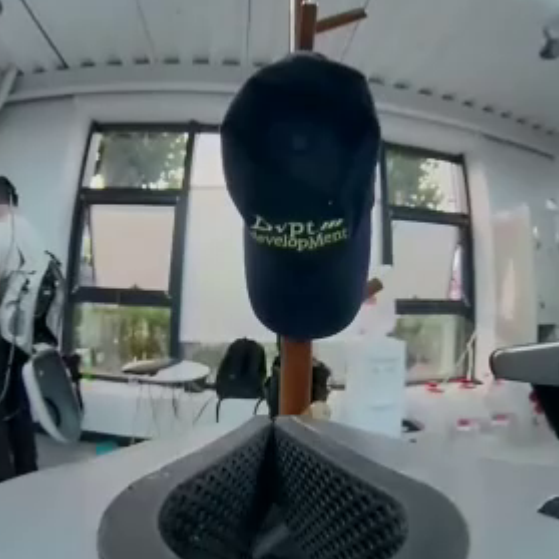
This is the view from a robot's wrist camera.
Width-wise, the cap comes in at 0.123 m.
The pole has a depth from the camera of 0.295 m.
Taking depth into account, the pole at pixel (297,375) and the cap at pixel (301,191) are 0.180 m apart.
